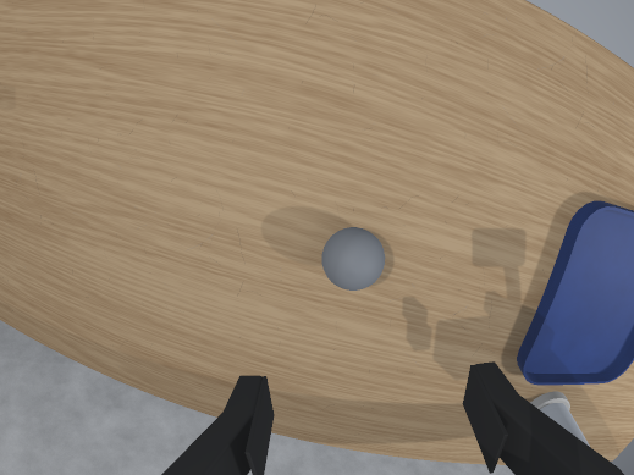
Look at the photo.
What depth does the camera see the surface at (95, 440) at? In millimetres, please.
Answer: Around 528 millimetres
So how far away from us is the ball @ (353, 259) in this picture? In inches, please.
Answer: Around 13.9 inches
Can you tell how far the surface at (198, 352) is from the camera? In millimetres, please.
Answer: Around 492 millimetres
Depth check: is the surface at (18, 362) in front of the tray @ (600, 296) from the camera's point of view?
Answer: No
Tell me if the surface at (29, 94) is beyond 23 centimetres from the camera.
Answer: Yes
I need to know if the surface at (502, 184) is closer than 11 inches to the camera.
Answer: No
